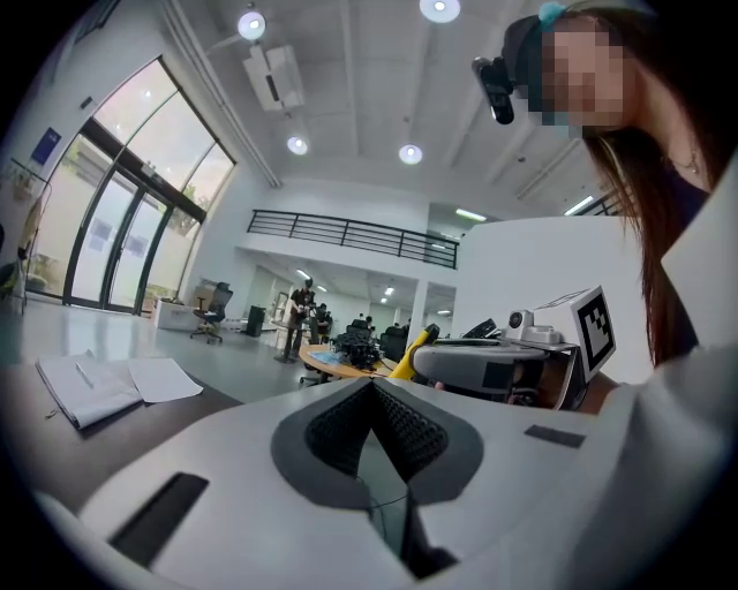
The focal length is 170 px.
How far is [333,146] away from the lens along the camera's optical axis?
4207mm

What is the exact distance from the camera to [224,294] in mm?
2824

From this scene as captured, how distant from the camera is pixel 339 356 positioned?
4.234ft

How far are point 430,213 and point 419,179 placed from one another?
1.36 meters

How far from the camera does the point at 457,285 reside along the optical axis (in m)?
3.87

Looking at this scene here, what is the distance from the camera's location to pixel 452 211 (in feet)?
16.52

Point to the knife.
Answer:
(403, 370)

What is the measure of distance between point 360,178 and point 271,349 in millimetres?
5140

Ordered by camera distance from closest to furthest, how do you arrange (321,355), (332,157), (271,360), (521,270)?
(321,355), (521,270), (271,360), (332,157)

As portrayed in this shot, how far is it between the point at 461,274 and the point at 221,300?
16.696 ft

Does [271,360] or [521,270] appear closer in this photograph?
[521,270]

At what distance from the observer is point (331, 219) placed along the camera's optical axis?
437.1 centimetres

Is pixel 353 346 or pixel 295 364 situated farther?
pixel 295 364

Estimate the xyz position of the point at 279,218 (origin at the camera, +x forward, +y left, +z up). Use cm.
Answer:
(436.9, 258.4, 214.3)

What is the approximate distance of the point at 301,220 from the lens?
171.77 inches

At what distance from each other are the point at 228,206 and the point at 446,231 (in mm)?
7036

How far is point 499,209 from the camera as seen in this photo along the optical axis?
442.5cm

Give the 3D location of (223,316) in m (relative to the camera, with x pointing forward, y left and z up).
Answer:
(2.744, 2.842, -0.431)
